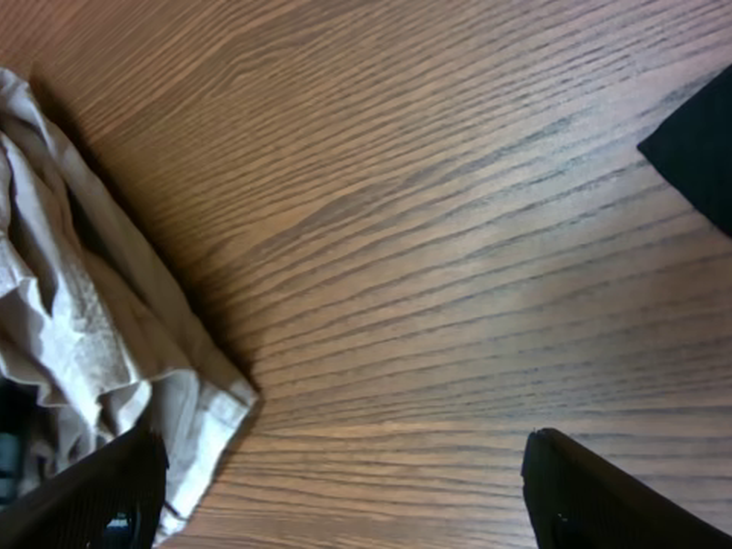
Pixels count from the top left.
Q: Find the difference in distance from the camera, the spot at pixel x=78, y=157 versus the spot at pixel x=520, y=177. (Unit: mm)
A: Depth difference is 96 mm.
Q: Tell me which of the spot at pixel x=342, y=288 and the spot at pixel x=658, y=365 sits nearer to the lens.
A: The closer one is the spot at pixel x=658, y=365.
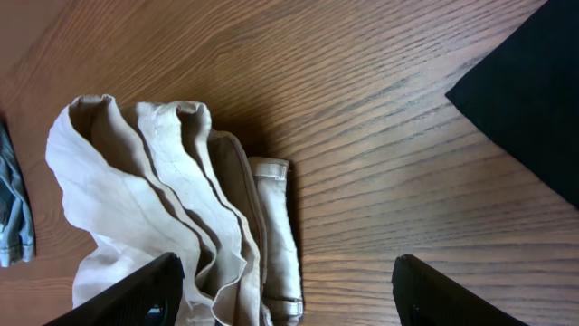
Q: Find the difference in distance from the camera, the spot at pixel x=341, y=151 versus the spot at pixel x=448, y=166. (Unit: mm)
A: Depth difference is 36 mm.
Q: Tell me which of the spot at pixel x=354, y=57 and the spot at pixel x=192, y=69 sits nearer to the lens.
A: The closer one is the spot at pixel x=354, y=57.
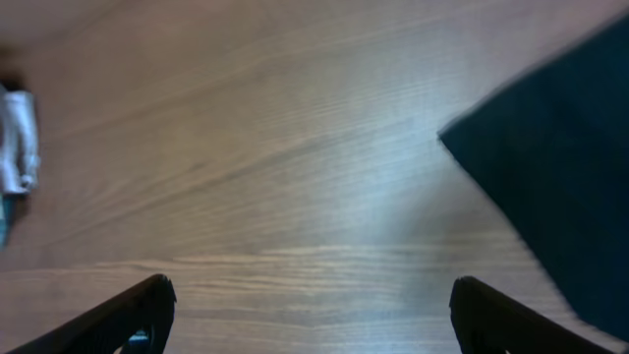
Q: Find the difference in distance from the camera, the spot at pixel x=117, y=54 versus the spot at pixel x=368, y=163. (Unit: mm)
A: Depth difference is 122 mm.
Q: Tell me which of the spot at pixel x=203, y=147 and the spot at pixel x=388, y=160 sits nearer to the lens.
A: The closer one is the spot at pixel x=388, y=160.
